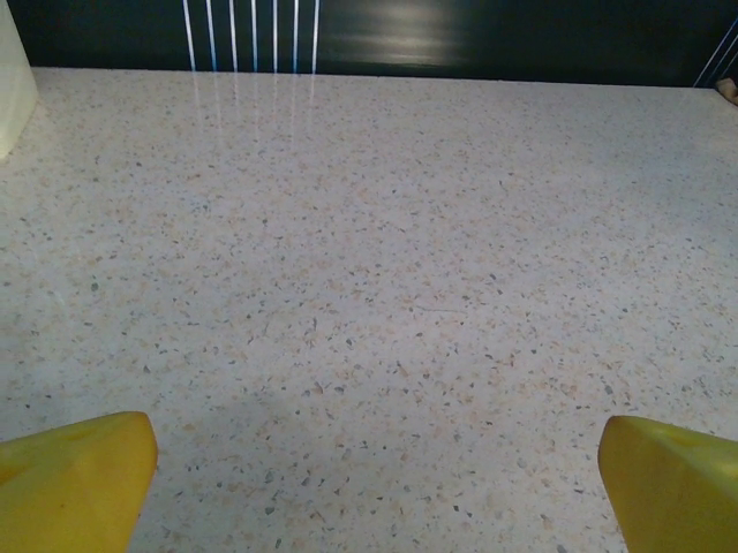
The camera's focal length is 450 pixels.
Could you estimate how far the spot at pixel (x=648, y=77) is from the camera? Give it in centimeters.
Answer: Relative to the camera, the spot at pixel (x=648, y=77) sits at a depth of 54.7 cm.
Could you estimate how far the spot at pixel (x=122, y=149) is from the camera? Give it in centimeters.
Answer: Relative to the camera, the spot at pixel (x=122, y=149) sits at a depth of 29.6 cm.
Could you estimate how far the spot at pixel (x=201, y=121) is from the camera? Give it in centimeters.
Answer: Relative to the camera, the spot at pixel (x=201, y=121) sits at a depth of 33.2 cm.
Could you estimate how far the spot at pixel (x=352, y=202) is from the camera? Give it in centimeters.
Answer: Relative to the camera, the spot at pixel (x=352, y=202) sits at a depth of 29.2 cm.
